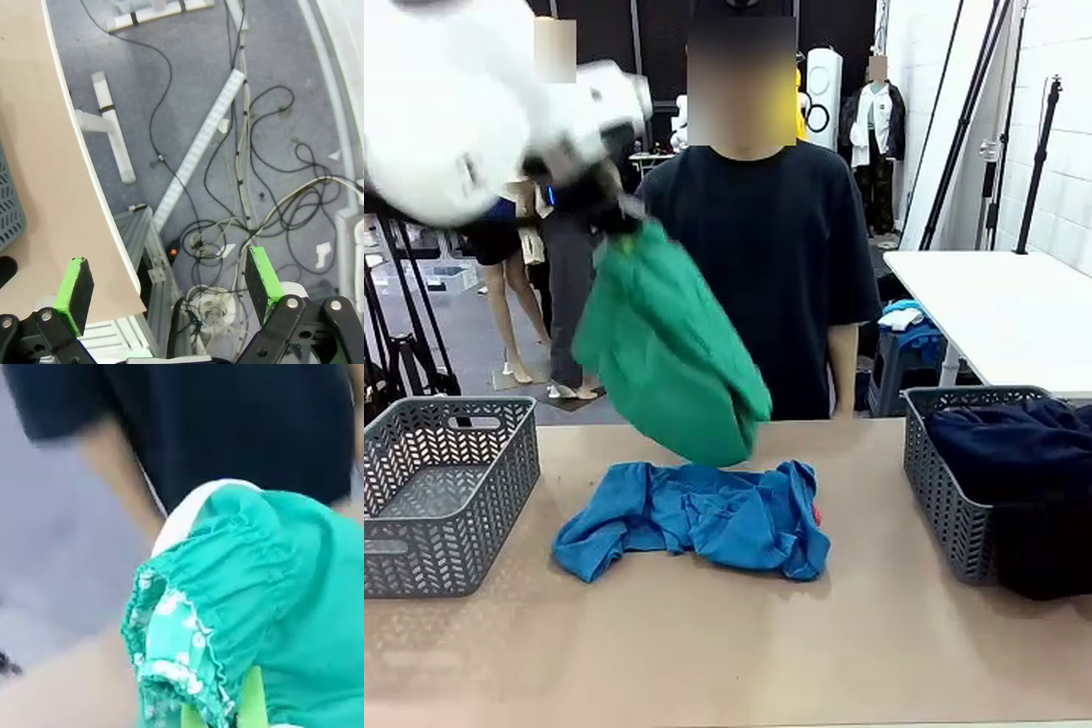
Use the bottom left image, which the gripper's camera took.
I'd like the distance from the camera to the spot at (x=39, y=498). Report lengths in mm. Format: JSON -> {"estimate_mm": 1948}
Is the spot at (x=290, y=429) farther from the camera than the spot at (x=54, y=564), or is it the other way around? Format: JSON -> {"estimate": "spot at (x=54, y=564)"}
How much is the distance from the spot at (x=39, y=498) to the spot at (x=290, y=429) (mm)? Format: JSON -> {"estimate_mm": 1468}
